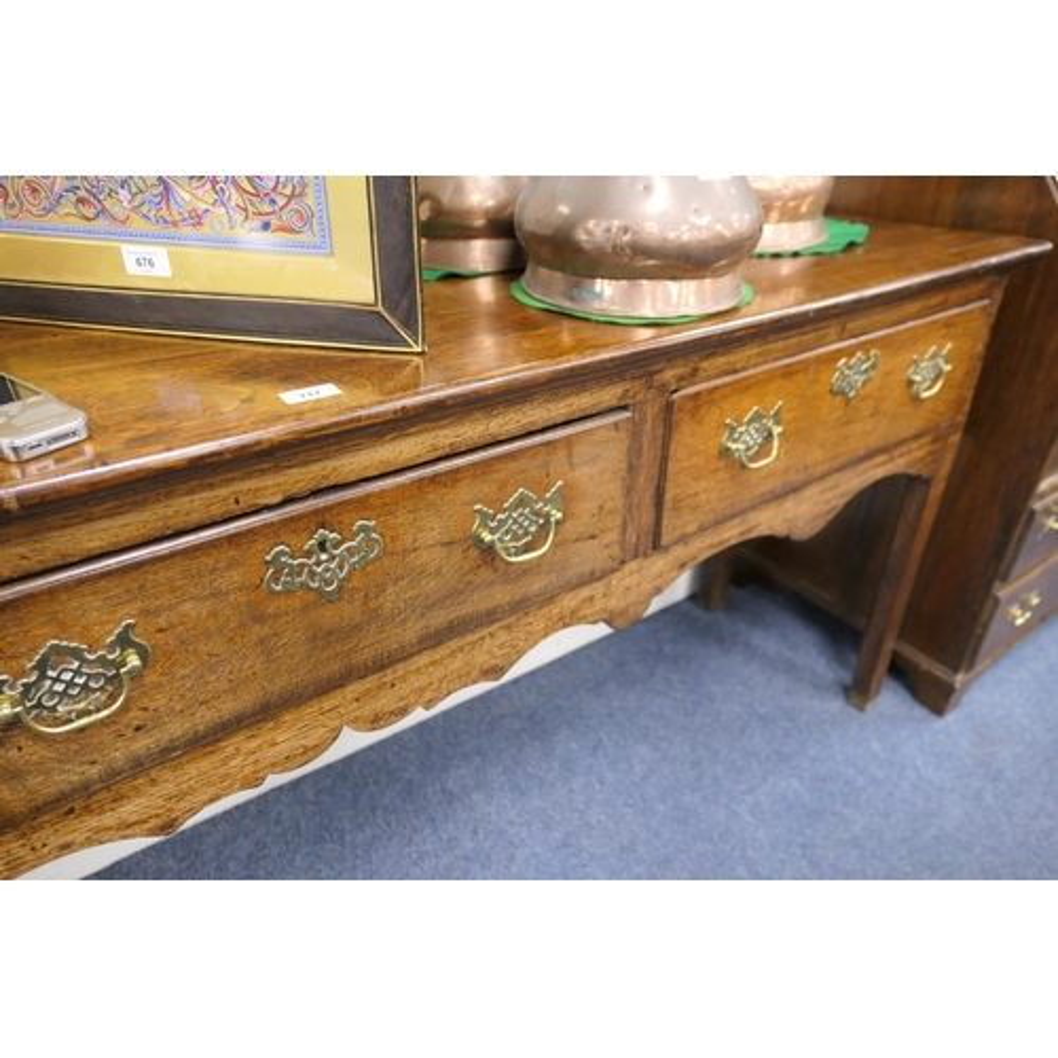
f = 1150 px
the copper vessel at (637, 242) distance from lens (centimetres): 121
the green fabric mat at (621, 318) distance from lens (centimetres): 124
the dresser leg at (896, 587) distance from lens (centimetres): 194
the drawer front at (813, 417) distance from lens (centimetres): 143
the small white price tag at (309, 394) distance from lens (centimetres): 105
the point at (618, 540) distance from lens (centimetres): 131
